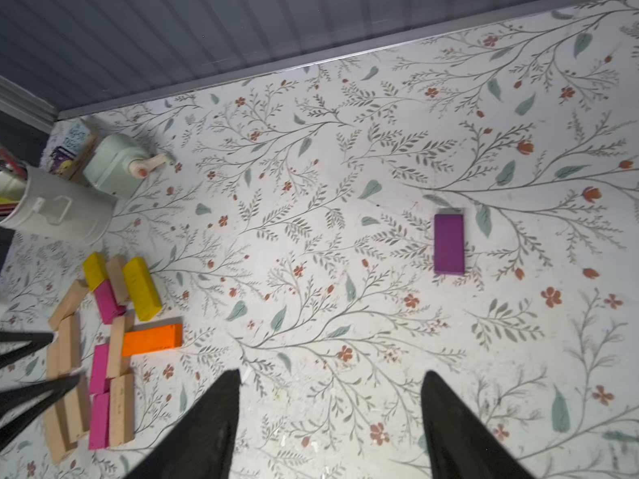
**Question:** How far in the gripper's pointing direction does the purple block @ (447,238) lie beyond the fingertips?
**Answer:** About 0.193 m

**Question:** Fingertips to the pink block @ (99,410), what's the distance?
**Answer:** About 0.445 m

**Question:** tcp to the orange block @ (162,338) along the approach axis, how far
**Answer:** About 0.203 m

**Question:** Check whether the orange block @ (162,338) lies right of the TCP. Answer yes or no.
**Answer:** No

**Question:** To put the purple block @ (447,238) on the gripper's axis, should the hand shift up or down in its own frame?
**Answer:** Down

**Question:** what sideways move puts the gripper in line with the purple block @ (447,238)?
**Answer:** Right 0.121 m

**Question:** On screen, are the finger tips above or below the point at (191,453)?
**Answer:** Above

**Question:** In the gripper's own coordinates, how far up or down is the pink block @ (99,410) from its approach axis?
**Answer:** Down 0.275 m

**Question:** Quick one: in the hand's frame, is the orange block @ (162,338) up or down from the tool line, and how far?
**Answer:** Down 0.195 m

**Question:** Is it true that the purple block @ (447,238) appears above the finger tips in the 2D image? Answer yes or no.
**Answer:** Yes

